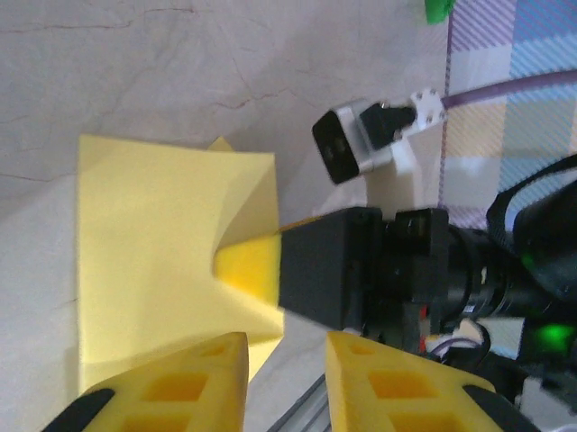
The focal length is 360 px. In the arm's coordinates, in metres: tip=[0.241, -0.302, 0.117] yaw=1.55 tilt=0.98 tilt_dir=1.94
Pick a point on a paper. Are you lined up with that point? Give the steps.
Paper: at (149, 261)
Spot straight below the gripper: (99, 283)
Error right in the picture ~ 0.022 m
Error up in the picture ~ 0.005 m
Picture right, in the arm's axes = (cos(yaw), sin(yaw)) = (cos(1.55), sin(1.55)) = (0.021, 1.000)
Picture up, in the arm's axes = (-sin(yaw), cos(yaw)) = (-1.000, 0.021)
Move = error right * picture right + error up * picture up = 0.022 * (0.021, 1.000) + 0.005 * (-1.000, 0.021) = (-0.005, 0.022) m
Target = tip + move = (0.241, -0.302) + (-0.005, 0.022) = (0.236, -0.280) m
Distance to move = sqrt((-0.005)**2 + 0.022**2) = 0.023 m
Lined up (within 0.02 m)? 0.023 >= 0.02, so no
